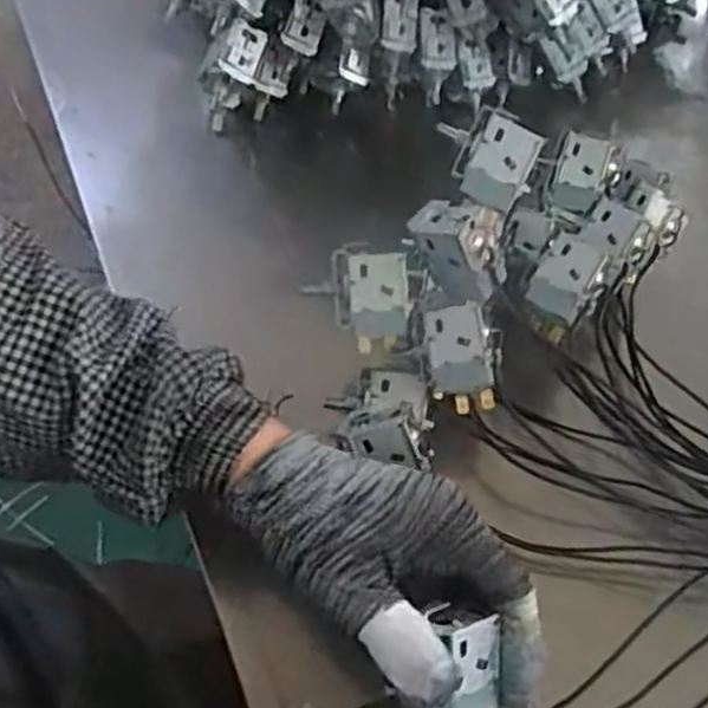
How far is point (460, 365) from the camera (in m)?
0.42
